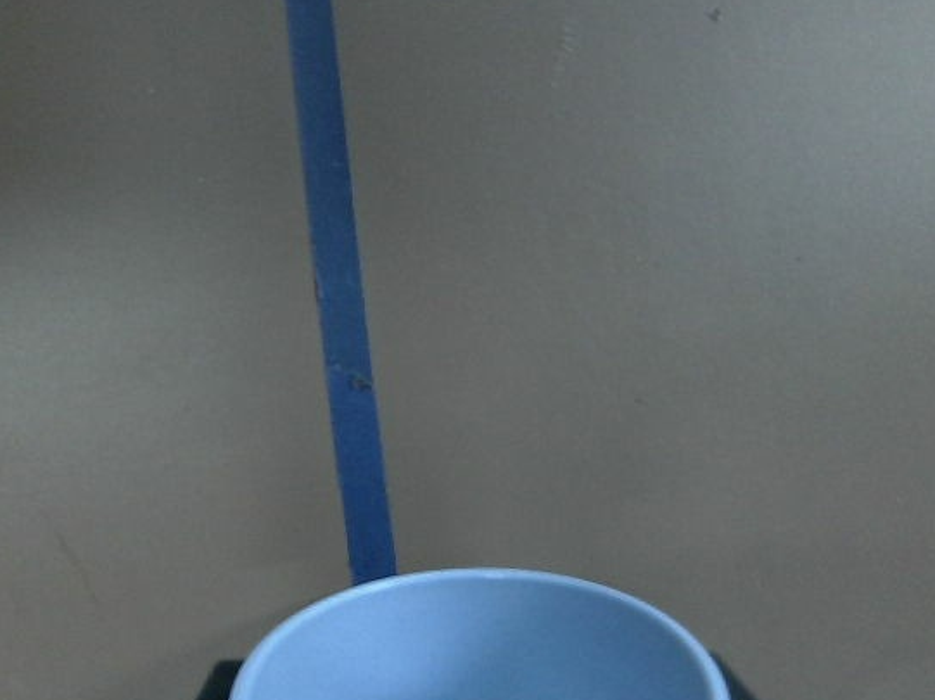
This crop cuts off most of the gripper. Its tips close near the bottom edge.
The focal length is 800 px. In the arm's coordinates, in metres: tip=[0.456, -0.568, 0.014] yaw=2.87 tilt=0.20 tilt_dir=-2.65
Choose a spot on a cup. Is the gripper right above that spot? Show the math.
Cup: pixel (443, 688)
Spot straight below the gripper: (462, 685)
Offset right in the picture: about -0.004 m
Offset up in the picture: about 0.001 m
Picture right, in the arm's axes = (cos(yaw), sin(yaw)) = (cos(2.87), sin(2.87)) = (-0.963, 0.268)
Picture up, in the arm's axes = (-sin(yaw), cos(yaw)) = (-0.268, -0.963)
Move = offset right * picture right + offset up * picture up = -0.004 * (-0.963, 0.268) + 0.001 * (-0.268, -0.963) = (0.004, -0.002) m
Target = tip + move = (0.456, -0.568) + (0.004, -0.002) = (0.460, -0.570) m
Distance to move = sqrt(0.004^2 + (-0.002)^2) = 0.004 m
Lined up (within 0.02 m)? 0.004 < 0.02, so yes
